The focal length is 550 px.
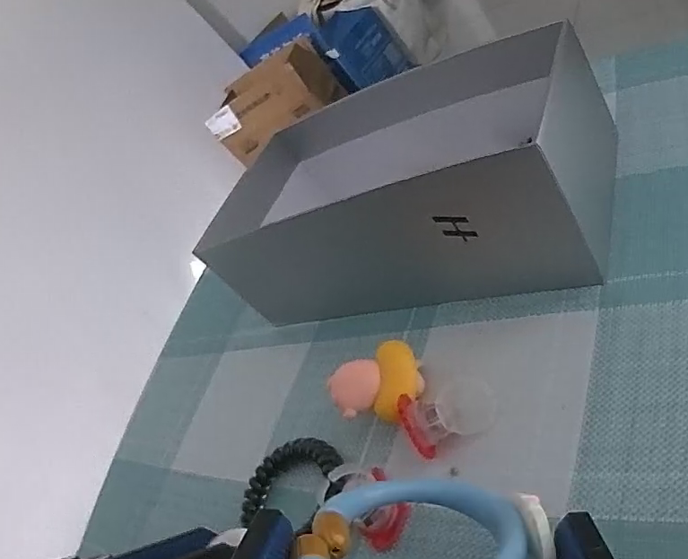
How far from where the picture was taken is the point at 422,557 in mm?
152

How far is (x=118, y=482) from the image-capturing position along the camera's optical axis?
0.302 metres

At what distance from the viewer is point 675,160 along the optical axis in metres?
0.193

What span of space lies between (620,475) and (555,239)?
0.257ft

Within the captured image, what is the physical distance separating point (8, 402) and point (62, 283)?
9.87 inches

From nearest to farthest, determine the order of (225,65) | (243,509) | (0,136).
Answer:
(243,509) < (0,136) < (225,65)

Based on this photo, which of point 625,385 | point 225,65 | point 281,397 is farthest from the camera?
point 225,65

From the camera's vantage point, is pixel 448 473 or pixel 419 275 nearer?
pixel 448 473

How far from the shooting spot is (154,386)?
342 millimetres

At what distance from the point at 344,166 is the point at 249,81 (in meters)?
1.027

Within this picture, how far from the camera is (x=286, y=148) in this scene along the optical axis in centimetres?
31.7

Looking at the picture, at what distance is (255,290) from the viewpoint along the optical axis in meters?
0.271

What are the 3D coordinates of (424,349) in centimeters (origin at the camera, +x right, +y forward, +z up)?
(3.1, 21.3, -2.7)

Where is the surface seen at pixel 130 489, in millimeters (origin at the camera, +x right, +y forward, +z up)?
(-128, 288, -115)

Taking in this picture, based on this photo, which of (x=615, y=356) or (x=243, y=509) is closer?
(x=615, y=356)

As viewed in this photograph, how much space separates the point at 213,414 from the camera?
279 mm

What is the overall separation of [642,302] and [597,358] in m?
0.025

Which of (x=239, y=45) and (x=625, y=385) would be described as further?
(x=239, y=45)

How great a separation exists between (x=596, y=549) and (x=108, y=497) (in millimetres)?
299

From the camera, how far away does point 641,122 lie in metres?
0.220

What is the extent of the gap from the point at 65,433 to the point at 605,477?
1.070 meters

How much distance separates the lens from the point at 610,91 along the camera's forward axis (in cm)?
25.2

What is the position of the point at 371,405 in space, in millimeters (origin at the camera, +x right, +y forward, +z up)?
(10, 190, -44)
